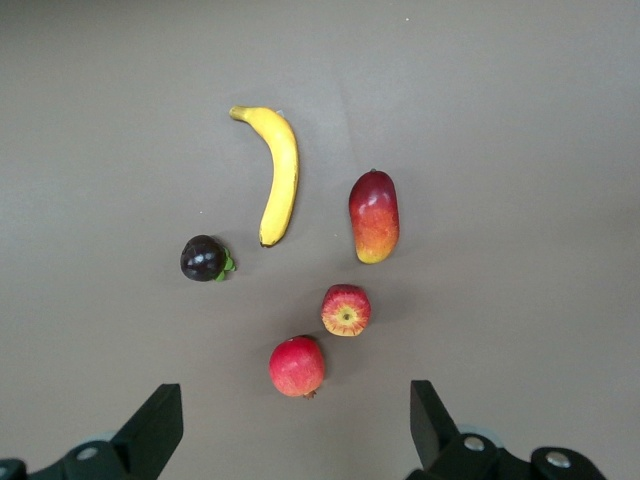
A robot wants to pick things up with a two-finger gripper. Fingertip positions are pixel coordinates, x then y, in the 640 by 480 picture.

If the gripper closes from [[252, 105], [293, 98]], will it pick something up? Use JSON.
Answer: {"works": false, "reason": "slips"}

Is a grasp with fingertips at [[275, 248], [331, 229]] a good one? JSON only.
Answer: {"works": false, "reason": "slips"}

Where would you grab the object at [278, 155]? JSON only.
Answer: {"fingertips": [[267, 175], [307, 167]]}

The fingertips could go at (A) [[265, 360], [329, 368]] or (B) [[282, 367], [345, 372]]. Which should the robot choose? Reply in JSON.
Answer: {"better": "A", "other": "finger_hits_object"}

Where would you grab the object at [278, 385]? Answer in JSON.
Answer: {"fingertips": [[266, 358], [329, 371]]}

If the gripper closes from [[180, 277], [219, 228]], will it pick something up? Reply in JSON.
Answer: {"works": true}

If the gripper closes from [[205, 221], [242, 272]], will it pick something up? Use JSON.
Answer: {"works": false, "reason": "slips"}

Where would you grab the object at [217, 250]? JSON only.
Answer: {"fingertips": [[188, 232], [223, 284]]}

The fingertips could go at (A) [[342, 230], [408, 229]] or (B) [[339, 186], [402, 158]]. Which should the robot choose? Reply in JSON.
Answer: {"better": "A", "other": "slips"}

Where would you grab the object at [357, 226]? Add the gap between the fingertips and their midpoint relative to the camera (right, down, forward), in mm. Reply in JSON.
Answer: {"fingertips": [[342, 220], [404, 212]], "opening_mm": 82, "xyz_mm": [67, -37, 514]}

